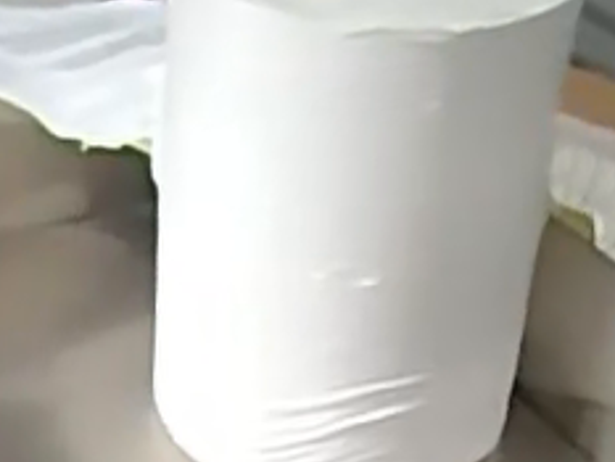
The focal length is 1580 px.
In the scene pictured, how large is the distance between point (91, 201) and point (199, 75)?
246mm

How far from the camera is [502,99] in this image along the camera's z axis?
579mm

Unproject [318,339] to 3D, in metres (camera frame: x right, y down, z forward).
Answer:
(0.004, 0.044, 0.643)

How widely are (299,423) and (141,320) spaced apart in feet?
0.785

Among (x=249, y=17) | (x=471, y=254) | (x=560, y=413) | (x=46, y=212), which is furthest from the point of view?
(x=46, y=212)

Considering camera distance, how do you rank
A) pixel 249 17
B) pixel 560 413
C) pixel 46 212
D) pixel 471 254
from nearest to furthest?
pixel 249 17
pixel 471 254
pixel 560 413
pixel 46 212

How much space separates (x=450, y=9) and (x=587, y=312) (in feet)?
0.640

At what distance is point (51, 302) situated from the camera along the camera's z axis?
86.4 cm

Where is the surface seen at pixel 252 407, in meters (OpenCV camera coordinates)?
(-0.024, 0.075, 0.665)

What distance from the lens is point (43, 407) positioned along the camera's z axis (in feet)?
2.930

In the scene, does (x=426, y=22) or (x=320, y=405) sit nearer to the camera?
(x=426, y=22)

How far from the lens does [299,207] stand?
0.613 m

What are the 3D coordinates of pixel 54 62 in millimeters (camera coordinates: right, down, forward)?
(-128, -85, 792)

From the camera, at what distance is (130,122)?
73.7 cm

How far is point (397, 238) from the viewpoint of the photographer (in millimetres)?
616

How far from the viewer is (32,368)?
88.0 centimetres

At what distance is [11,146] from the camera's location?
2.665 feet

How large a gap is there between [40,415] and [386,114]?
0.394 m

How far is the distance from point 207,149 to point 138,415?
31.7cm

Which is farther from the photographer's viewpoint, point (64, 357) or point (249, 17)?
point (64, 357)

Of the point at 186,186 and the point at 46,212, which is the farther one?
the point at 46,212

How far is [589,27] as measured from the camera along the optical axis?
1.818m

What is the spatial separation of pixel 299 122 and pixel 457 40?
6.6 centimetres
